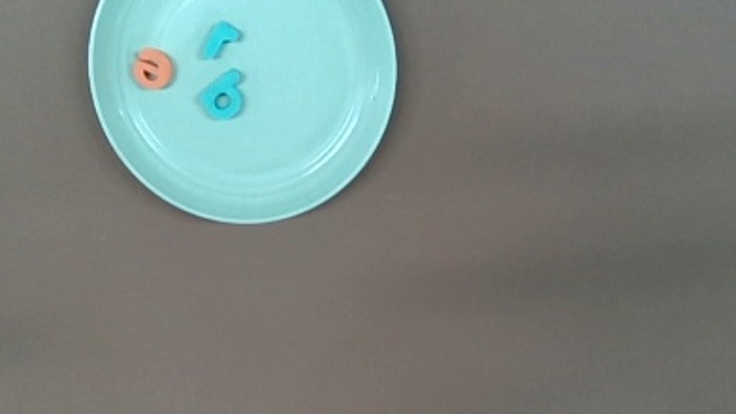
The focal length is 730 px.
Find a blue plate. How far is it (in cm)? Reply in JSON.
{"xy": [311, 57], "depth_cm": 48.6}
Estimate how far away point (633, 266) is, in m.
0.547
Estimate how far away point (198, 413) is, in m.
0.591
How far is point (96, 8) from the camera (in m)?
0.478
